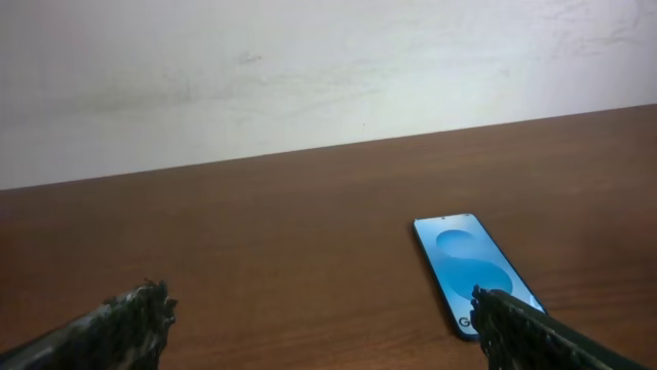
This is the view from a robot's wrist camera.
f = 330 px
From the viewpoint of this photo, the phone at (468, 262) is 331 mm away.
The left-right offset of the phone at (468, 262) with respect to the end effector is 140 mm to the right.
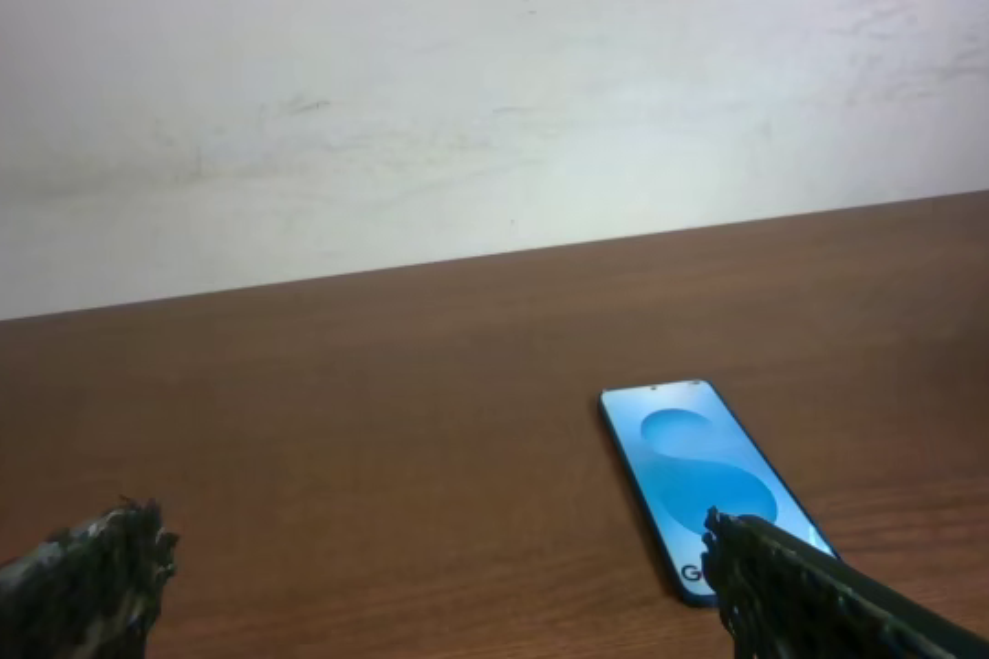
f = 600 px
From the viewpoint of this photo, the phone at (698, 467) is 331 mm away.
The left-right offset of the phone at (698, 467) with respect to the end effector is 139 mm to the right.
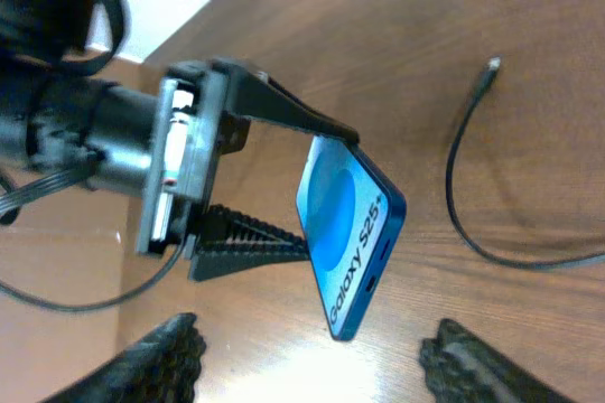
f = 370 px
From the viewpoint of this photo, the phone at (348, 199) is 170 mm away.
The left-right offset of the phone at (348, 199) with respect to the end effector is 14 mm to the right.
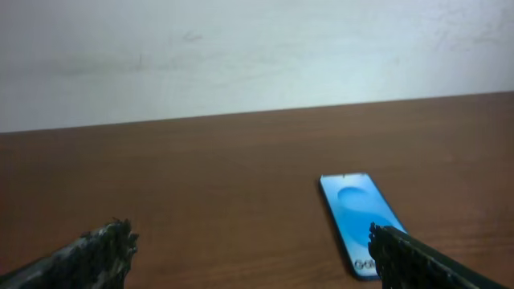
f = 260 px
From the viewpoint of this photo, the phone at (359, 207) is 334 mm away.
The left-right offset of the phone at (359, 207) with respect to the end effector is 131 mm to the right.
